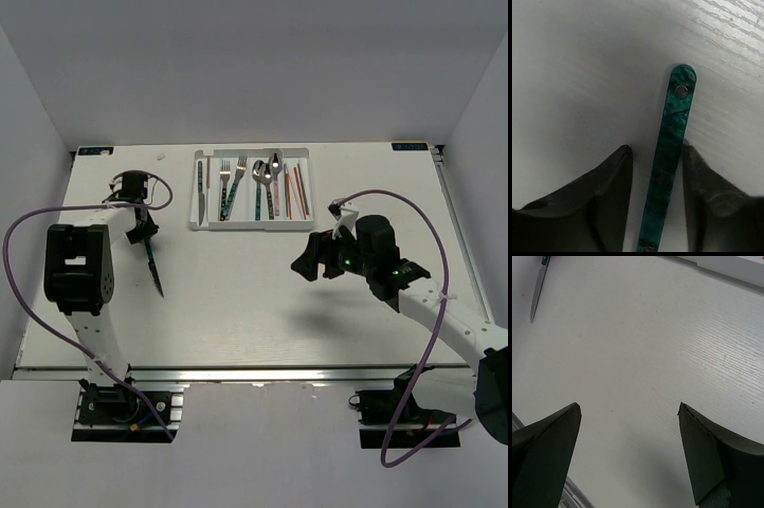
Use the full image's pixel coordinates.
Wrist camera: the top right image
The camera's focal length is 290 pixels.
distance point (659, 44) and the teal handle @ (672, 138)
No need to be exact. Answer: around 4 centimeters
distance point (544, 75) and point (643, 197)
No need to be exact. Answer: around 8 centimeters
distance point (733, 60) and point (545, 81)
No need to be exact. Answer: around 9 centimeters
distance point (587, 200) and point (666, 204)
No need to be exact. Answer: around 8 centimeters
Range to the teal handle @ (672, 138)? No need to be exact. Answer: around 14 centimeters
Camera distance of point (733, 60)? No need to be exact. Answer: around 13 centimeters
